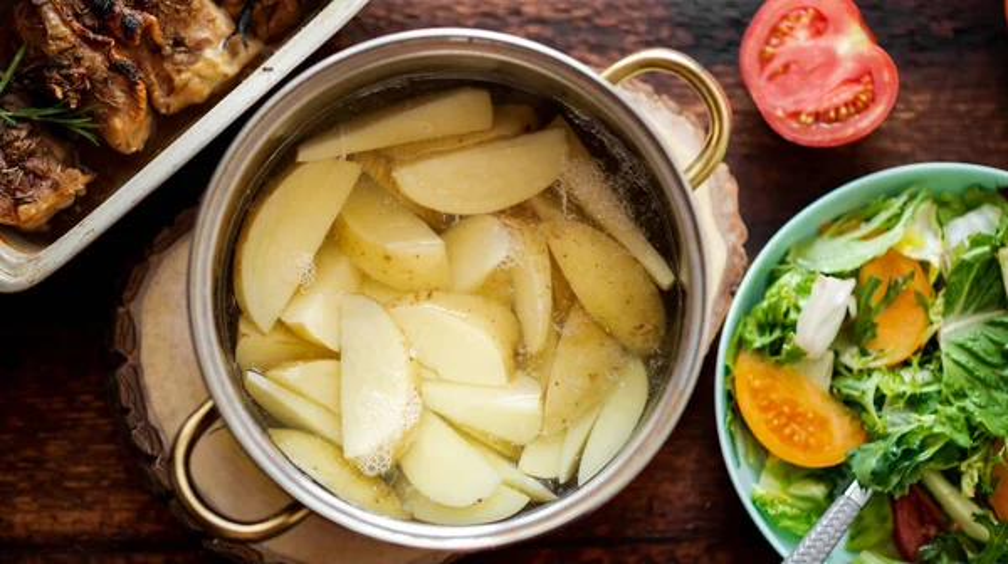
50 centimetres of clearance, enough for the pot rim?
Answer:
Yes.
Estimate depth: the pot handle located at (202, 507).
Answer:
63.5 centimetres.
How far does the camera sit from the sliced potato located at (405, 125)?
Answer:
66.9 centimetres.
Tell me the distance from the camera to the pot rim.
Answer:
63.9 centimetres.
